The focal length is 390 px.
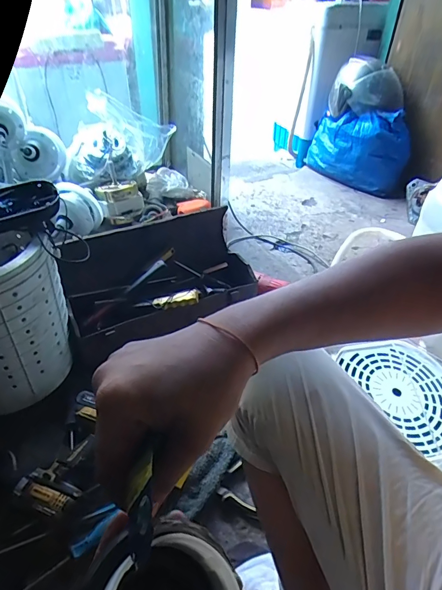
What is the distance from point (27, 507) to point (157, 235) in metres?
0.605

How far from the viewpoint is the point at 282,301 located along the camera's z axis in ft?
0.827

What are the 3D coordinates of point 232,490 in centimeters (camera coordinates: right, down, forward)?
(2.1, 35.1, 70.1)

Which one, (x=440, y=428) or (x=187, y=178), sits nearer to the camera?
(x=440, y=428)

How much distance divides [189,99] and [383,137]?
78.6 cm

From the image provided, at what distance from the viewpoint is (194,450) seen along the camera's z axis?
0.685 feet

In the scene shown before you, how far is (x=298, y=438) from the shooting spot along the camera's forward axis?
1.395ft

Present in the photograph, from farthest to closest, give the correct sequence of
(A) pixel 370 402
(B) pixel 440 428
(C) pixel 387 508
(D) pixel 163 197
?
(D) pixel 163 197 → (B) pixel 440 428 → (A) pixel 370 402 → (C) pixel 387 508

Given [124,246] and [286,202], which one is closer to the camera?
[124,246]

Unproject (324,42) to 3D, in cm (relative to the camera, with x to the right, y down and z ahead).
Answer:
(42.0, -102.8, 158.9)

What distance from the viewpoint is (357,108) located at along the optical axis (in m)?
1.506

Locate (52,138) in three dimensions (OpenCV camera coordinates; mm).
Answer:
(-447, -414, 1032)

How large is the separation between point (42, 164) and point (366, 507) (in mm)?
1029

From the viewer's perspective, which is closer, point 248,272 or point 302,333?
point 302,333

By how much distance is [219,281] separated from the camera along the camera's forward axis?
1.016 meters

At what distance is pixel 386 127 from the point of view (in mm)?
1433

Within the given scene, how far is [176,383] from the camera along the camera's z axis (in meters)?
0.209

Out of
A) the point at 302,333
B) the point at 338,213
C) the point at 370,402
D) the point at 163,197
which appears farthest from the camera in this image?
the point at 338,213

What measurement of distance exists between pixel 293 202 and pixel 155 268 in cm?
87.7

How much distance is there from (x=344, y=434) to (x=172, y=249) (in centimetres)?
67.0

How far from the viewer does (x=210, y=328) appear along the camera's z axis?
23.4 centimetres

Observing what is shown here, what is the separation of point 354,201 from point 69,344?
124.6 centimetres

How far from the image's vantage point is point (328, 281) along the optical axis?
0.269 meters
